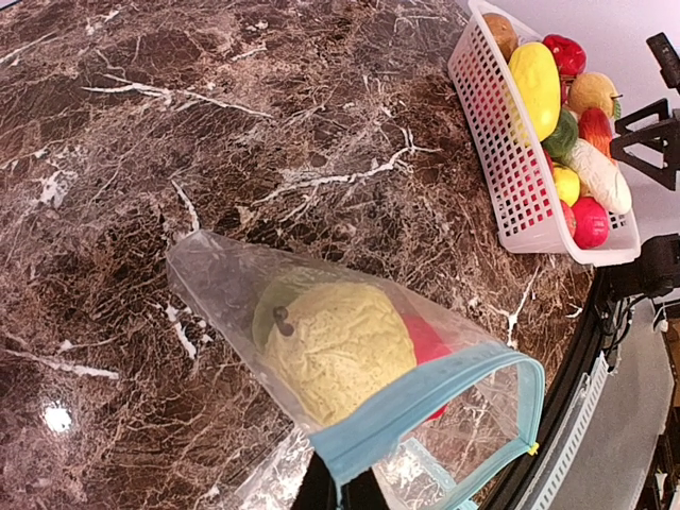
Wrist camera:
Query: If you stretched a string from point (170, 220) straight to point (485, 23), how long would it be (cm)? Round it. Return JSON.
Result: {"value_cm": 39}
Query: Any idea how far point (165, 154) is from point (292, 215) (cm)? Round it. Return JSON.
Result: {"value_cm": 11}
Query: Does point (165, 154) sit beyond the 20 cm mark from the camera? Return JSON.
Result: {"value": true}
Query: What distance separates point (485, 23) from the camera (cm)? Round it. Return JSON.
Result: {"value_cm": 33}
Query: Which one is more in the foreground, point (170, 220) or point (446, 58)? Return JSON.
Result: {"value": "point (170, 220)"}
